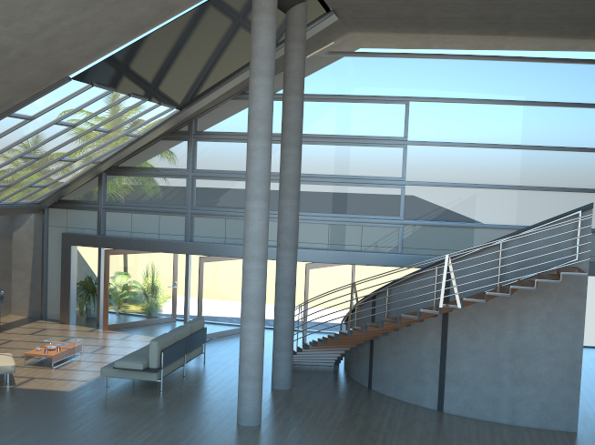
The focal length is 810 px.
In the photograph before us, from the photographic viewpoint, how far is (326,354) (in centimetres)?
1575

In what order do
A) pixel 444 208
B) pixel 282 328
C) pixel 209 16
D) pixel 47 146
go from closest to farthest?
1. pixel 209 16
2. pixel 282 328
3. pixel 47 146
4. pixel 444 208

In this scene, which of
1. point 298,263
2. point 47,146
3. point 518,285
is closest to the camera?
point 518,285

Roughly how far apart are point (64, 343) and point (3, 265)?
200 inches

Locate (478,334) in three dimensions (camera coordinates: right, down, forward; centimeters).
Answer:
(296, 183, 1312)

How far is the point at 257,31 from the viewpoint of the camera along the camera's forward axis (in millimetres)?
12056

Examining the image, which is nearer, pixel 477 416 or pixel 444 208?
pixel 477 416

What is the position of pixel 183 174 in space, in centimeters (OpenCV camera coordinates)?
(-268, -113, 1909)

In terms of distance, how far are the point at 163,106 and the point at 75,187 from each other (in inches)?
172

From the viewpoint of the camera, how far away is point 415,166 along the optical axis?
18.0m

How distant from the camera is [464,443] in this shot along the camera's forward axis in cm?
1188

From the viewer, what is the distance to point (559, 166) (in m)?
17.9

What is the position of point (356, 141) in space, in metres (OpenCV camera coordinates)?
(1.33, -1.81, 18.14)

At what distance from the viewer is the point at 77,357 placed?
1645 centimetres

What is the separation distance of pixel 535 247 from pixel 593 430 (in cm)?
311

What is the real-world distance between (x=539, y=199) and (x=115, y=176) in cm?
1003

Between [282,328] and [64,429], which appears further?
[282,328]

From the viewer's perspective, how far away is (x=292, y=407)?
1347 centimetres

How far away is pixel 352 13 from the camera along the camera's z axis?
15946 mm

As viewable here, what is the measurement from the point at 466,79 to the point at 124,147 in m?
7.80

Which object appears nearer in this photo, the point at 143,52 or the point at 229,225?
the point at 143,52

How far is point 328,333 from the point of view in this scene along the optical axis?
18978mm

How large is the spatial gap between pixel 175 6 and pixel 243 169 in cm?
712
